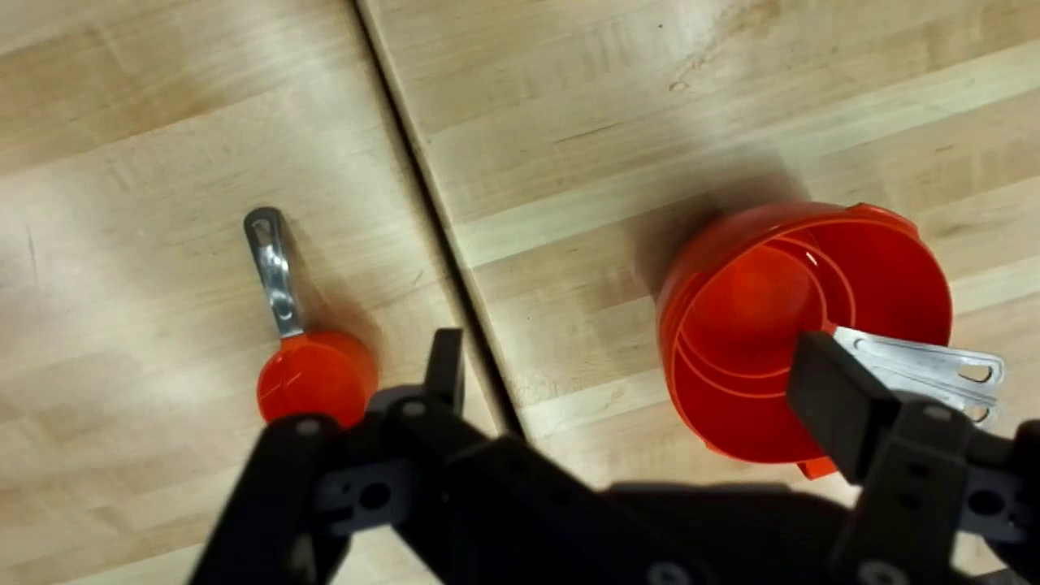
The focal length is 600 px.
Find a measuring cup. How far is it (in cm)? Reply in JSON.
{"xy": [318, 378], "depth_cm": 33.4}
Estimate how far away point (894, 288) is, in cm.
29.1
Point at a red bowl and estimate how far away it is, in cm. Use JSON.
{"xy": [734, 435], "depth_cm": 31.0}
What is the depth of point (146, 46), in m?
0.29
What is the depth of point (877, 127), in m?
0.32
